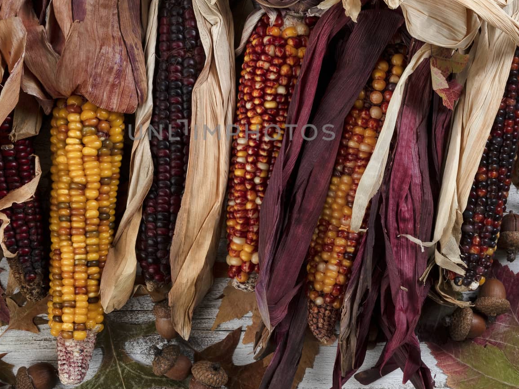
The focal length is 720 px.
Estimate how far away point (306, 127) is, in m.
0.365
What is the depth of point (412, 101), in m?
0.355
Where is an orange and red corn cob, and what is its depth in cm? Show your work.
Position in the image: (341, 197)
Opposite edges: (313, 333), (389, 47)
Size in pixels = sqrt((389 - 313)^2 + (333 - 47)^2) = 296 px
Actual size: about 15.1 cm
Depth = focal length * actual size / size in pixels = 720 * 15.1 / 296 = 36.7 cm
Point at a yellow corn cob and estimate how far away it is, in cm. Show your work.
Position in the image: (82, 218)
Opposite edges: (71, 383), (86, 101)
Size in pixels = sqrt((86 - 71)^2 + (383 - 101)^2) = 282 px
Actual size: about 14.7 cm
Depth = focal length * actual size / size in pixels = 720 * 14.7 / 282 = 37.5 cm
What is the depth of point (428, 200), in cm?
36.1
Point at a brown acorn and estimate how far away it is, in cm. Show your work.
Position in the image: (513, 235)
Opposite edges: (512, 261), (513, 212)
Size in pixels = sqrt((513 - 512)^2 + (261 - 212)^2) = 49 px
Actual size: about 2.8 cm
Depth = focal length * actual size / size in pixels = 720 * 2.8 / 49 = 41.1 cm
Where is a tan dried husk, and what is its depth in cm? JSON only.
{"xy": [198, 161], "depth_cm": 37.2}
